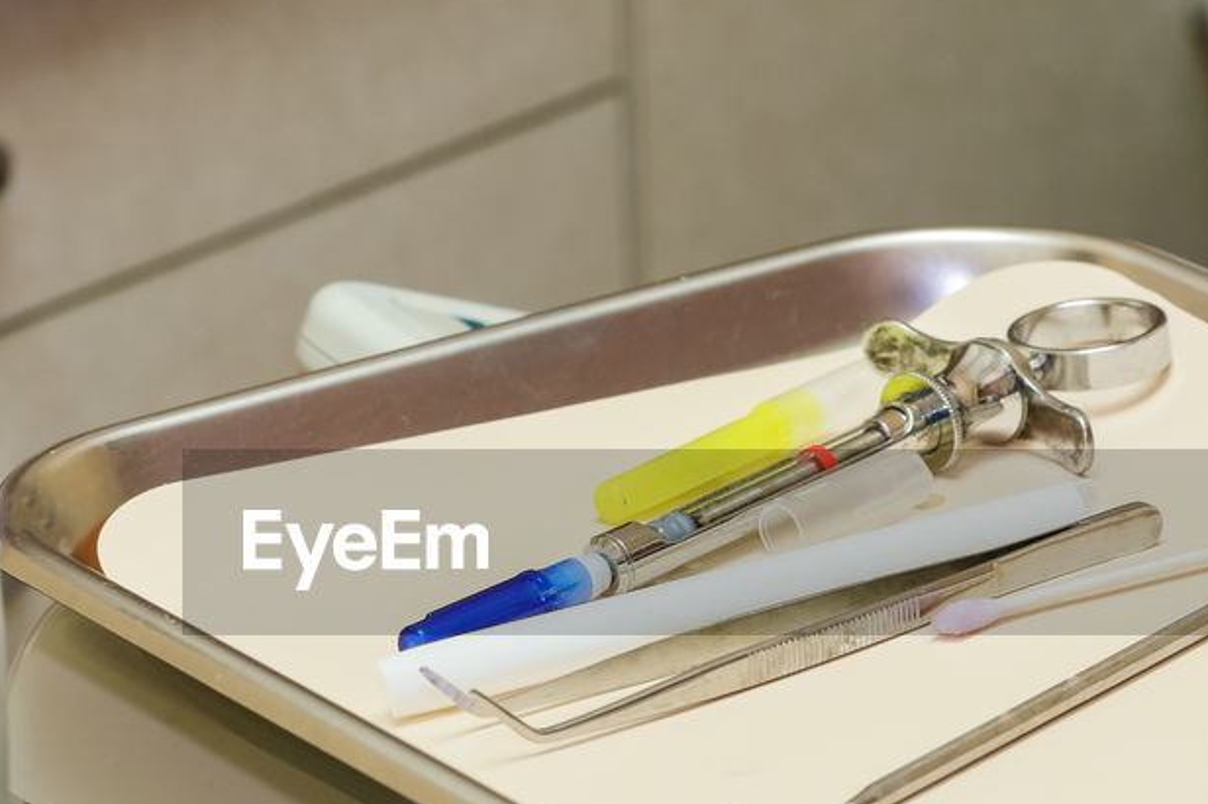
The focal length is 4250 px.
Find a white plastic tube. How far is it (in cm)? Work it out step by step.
Location: (718, 599)
Endpoints: (387, 689), (1089, 493)
Size in pixels = √((1089 − 387)² + (689 − 493)²) = 729 px
Actual size ≈ 13.4 cm
Distance from the camera = focal length × actual size / size in pixels = 4250 × 13.4 / 729 = 78.1 cm
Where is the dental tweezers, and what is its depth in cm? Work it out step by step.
Location: (803, 632)
Endpoints: (461, 706), (1159, 526)
Size in pixels = √((1159 − 461)² + (706 − 526)²) = 721 px
Actual size ≈ 13.3 cm
Distance from the camera = focal length × actual size / size in pixels = 4250 × 13.3 / 721 = 78.4 cm
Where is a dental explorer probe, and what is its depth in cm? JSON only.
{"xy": [1016, 722], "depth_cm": 74.4}
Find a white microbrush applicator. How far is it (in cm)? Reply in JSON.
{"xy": [1120, 579], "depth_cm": 79.2}
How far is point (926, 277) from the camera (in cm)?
92.6
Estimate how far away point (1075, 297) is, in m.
0.90
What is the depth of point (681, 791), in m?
0.73
